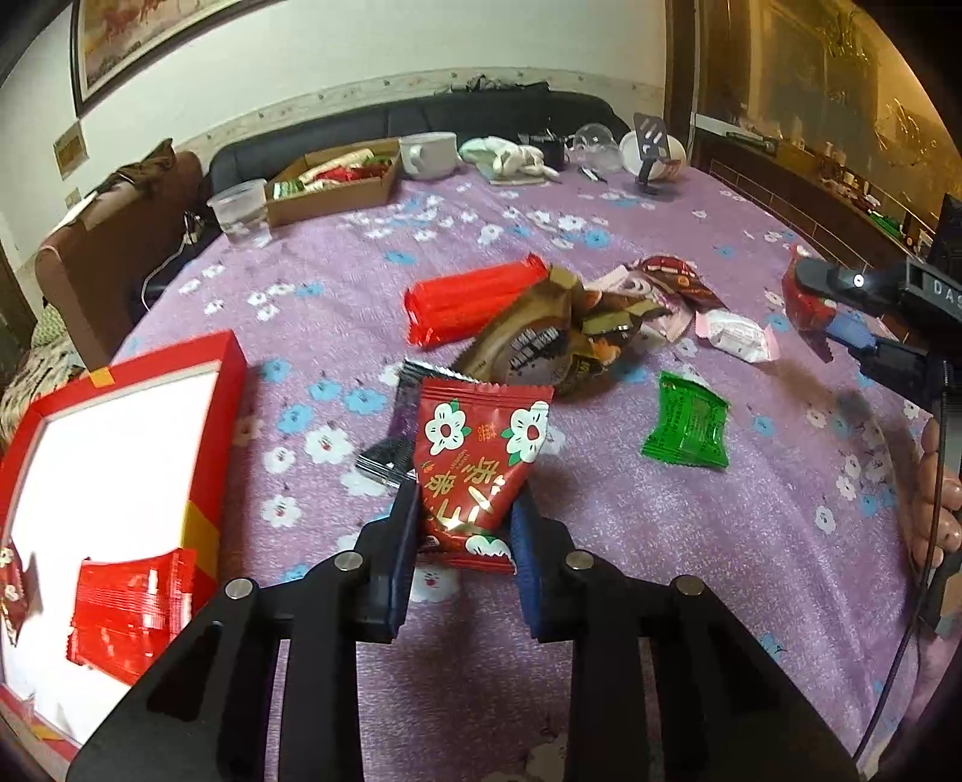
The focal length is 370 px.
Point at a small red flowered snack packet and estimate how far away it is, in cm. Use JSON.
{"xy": [479, 441], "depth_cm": 11.3}
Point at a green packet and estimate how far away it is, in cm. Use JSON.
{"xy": [689, 432], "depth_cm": 15.0}
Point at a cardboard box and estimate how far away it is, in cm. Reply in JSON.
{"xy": [362, 193], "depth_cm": 39.3}
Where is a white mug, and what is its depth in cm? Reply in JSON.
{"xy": [428, 156], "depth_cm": 43.8}
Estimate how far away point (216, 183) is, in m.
1.117
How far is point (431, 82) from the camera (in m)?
1.186
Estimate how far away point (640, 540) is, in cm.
13.3
